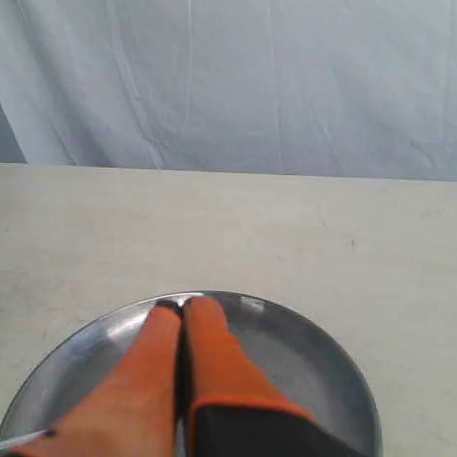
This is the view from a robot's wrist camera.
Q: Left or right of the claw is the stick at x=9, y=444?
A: left
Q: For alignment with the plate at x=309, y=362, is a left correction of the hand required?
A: no
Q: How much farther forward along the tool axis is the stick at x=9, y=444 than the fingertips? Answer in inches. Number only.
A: 6.1
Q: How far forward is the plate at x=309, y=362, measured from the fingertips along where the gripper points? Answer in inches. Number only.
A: 7.9
